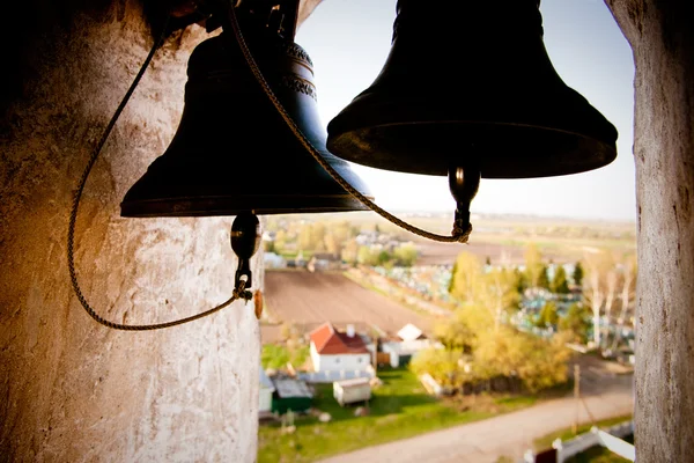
checking depth order, the large bell located at (243, 140) or pixel (177, 58) nearer the camera? -> large bell located at (243, 140)
Any idea how far the rope loop located at (74, 217) is from the bell rim located at (444, 162) (mm)? A rough figure will do. Just the number. -> 655
depth from camera for the rope loop located at (74, 217)
I need it in mm. A rough figure will do. Just the number. -> 917
How far away from the viewer does pixel (93, 74) sit (mm)? A rough figure will do. Just the number. -> 973
How much distance separates the camera from the bell rim located at (444, 162) (mm)? A rough figure will do. Just the number. -> 915
What depth does the camera see pixel (27, 229) at (mm)? A rough figure will do. Just the number. -> 915
What's the depth of pixel (504, 154) in this frame (mm)? A rough figure will do. Just the number. -> 905
